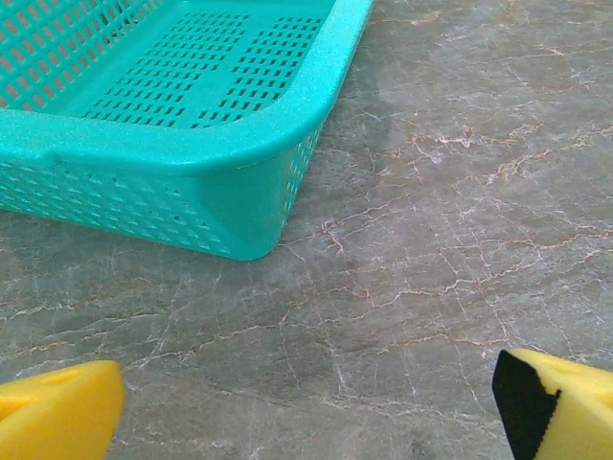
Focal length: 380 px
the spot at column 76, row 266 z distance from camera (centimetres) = 19.8
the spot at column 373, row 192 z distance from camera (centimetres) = 21.4
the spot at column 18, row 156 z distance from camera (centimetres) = 9.2
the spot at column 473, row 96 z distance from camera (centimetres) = 26.2
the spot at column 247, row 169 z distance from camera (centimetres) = 11.6
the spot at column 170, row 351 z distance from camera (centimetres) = 16.6
